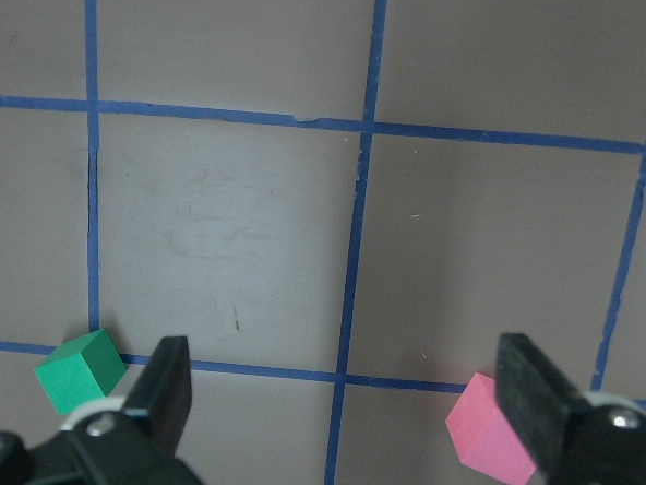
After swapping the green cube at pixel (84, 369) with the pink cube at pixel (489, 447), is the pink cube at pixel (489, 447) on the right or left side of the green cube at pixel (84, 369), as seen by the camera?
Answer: left
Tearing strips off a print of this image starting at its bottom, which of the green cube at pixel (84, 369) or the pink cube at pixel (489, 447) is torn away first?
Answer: the pink cube
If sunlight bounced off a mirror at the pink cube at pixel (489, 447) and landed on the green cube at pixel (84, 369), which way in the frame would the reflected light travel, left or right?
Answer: left
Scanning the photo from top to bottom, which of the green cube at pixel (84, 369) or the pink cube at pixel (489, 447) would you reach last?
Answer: the pink cube
